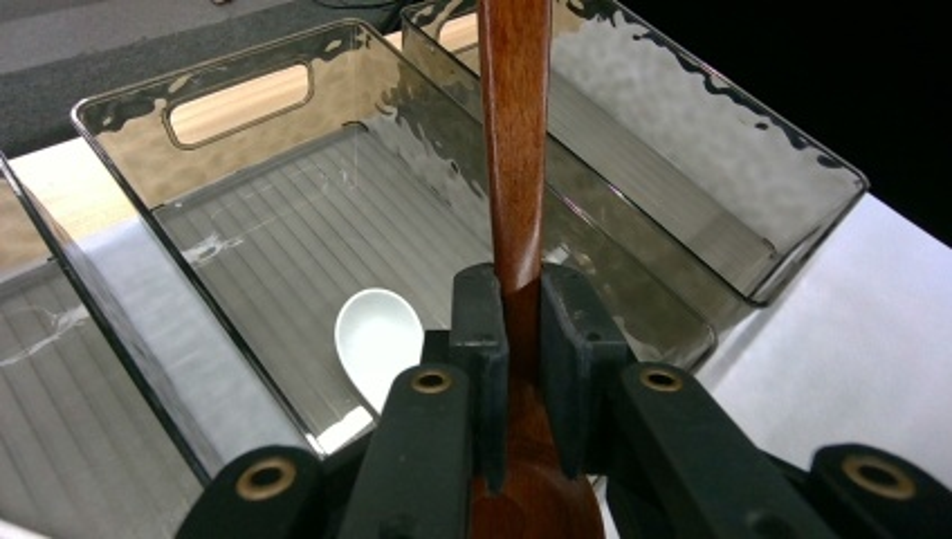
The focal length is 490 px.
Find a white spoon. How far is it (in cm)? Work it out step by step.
Location: (378, 329)
Edge pixels: (348, 376), (405, 302)
Span in pixels = √((405 - 348)² + (376 - 302)²) = 93 px
Actual span ≈ 4.6 cm
Distance from the camera = focal length · actual span / span in pixels = 490 · 4.6 / 93 = 24.2 cm
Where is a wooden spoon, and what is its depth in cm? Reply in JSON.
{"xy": [544, 506], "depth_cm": 8.8}
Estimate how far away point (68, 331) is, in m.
0.232
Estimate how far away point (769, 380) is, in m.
0.291
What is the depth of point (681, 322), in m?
0.217
